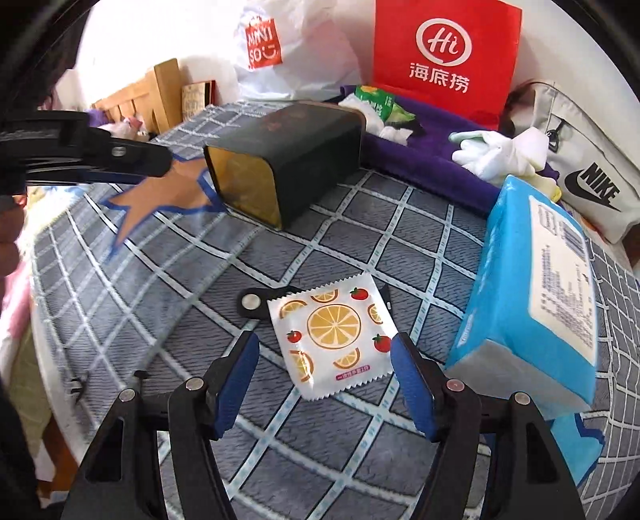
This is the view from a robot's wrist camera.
- Quick sanity check: the green packet at x=378, y=102 more than 40 cm out from the camera? Answer yes or no.
- no
- Quick sanity check: point x=405, y=366 more than 4 cm out from the camera? Answer yes or no.
- yes
- Quick sanity check: the purple cloth at x=423, y=159 more than 10 cm out from the camera? Answer yes or no.
- yes
- Quick sanity check: point x=429, y=230 more than 9 cm out from the camera? Answer yes or no.
- yes
- Quick sanity check: the checked bed cover at x=168, y=303 more than 8 cm out from the camera? Answer yes or no.
- yes
- Quick sanity check: point x=459, y=413 more than 9.1 cm out from the camera? Answer yes or no.
- no
- As seen in the photo, which lies farther from the camera: point x=517, y=273 or point x=229, y=234?
- point x=229, y=234
- Work out how far point x=467, y=378 is from the camera's viewpoint. No need to be exact.
- approx. 10 cm
